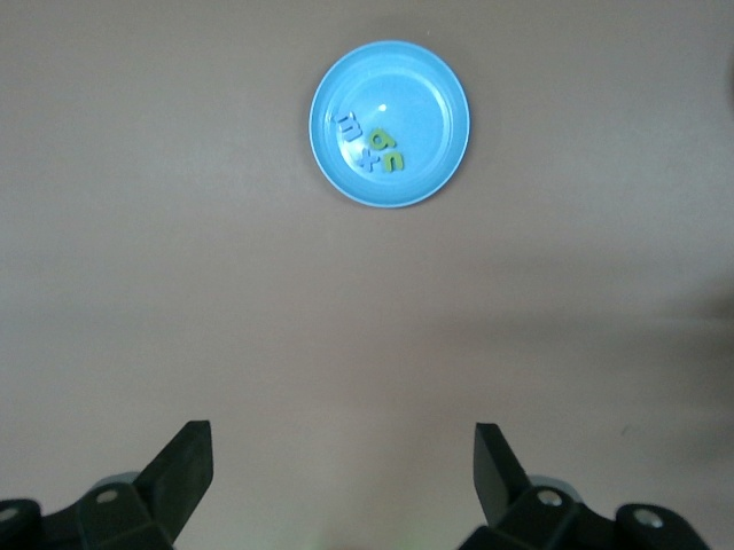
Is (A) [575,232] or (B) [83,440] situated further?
(B) [83,440]

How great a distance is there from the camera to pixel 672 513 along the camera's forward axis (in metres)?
0.10

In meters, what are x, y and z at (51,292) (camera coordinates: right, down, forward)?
(-0.464, 0.019, 0.640)

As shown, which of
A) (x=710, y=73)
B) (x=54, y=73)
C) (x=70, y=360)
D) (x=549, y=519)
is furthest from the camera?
(x=70, y=360)

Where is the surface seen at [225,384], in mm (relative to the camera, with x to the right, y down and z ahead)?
(-212, 153, 647)

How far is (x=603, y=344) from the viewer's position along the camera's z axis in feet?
1.98

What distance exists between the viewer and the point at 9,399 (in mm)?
672

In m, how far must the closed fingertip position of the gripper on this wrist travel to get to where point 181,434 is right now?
0.06

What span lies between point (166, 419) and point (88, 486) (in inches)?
7.04

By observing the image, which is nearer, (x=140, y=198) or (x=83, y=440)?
(x=140, y=198)

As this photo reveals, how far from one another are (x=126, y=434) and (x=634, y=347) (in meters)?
0.75

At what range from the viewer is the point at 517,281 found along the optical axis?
59.7 centimetres

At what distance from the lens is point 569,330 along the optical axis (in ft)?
1.98

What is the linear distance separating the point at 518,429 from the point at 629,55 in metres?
0.51

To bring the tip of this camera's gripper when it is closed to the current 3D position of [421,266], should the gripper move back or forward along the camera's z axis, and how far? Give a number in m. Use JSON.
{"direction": "forward", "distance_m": 0.437}

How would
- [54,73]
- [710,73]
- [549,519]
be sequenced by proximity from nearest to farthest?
[549,519]
[710,73]
[54,73]

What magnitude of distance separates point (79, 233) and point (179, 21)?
0.32m

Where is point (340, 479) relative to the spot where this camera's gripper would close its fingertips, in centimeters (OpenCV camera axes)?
(-3.5, 23.6, 49.7)

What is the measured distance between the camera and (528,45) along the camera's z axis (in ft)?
1.80

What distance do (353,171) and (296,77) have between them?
0.463ft

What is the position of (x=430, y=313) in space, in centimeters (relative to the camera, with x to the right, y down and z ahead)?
(8.2, 4.6, 61.1)

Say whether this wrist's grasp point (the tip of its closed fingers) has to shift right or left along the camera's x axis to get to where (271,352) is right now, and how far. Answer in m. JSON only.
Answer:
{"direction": "left", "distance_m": 0.132}

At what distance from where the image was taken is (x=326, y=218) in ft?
1.96

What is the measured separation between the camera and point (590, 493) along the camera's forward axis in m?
0.64

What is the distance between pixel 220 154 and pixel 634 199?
21.52 inches

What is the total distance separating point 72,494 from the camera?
69.4 centimetres
